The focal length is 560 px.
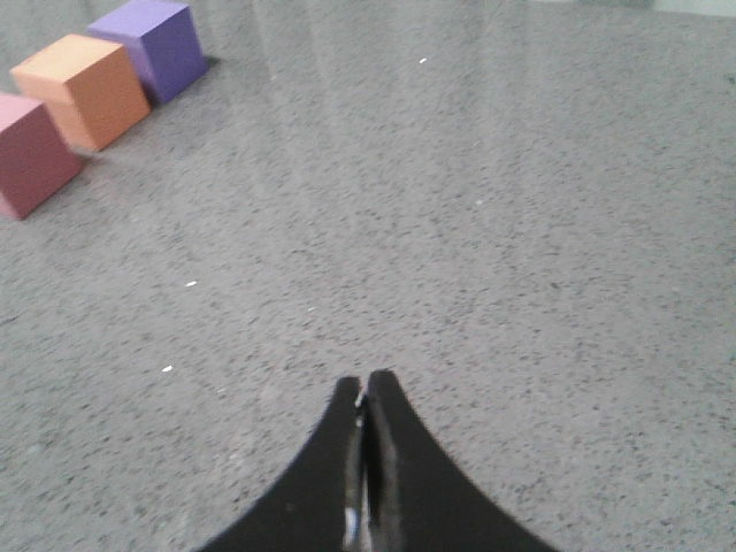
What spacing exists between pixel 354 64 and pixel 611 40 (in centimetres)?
22.3

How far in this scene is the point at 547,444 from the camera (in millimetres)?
255

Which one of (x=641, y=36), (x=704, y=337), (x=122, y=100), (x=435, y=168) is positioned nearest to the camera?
(x=704, y=337)

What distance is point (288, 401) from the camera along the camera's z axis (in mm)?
281

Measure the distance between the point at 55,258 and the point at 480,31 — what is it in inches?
15.88

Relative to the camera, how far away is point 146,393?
0.292 meters

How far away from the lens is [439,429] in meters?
0.264

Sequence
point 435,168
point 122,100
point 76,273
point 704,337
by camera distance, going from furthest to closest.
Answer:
point 122,100 > point 435,168 > point 76,273 > point 704,337

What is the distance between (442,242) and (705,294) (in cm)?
14.3

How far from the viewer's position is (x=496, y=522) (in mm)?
66

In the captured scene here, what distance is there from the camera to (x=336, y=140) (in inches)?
16.92

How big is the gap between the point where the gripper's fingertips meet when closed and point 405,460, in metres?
0.035

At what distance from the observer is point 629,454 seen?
0.249 metres

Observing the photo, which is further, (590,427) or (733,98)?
(733,98)

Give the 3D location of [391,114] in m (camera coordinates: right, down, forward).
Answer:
(0.022, -0.117, 0.447)

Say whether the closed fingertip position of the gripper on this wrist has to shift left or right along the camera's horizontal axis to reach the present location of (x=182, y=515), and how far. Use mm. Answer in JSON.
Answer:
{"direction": "left", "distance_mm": 82}

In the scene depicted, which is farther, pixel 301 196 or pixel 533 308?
pixel 301 196

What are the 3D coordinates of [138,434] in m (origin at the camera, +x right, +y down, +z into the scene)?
(-0.110, 0.083, 0.277)

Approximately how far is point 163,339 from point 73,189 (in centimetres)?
17.5

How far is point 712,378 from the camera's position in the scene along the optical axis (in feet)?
0.884

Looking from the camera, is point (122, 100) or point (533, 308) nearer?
point (533, 308)

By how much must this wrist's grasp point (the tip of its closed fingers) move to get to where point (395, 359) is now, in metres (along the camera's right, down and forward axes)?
(0.013, 0.018, 0.176)

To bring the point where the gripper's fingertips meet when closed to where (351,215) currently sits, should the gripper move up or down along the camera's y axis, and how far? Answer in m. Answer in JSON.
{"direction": "up", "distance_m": 0.063}

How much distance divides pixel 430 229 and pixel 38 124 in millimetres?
278

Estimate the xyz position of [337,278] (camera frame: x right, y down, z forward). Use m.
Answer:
(-0.016, 0.009, 0.334)

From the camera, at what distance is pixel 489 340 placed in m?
0.295

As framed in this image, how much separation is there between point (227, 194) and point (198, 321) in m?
0.111
